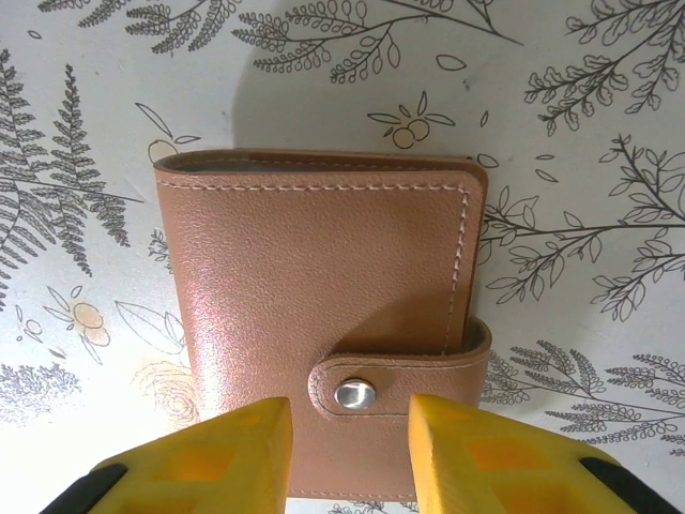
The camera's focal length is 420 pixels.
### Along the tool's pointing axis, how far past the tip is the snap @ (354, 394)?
5 millimetres

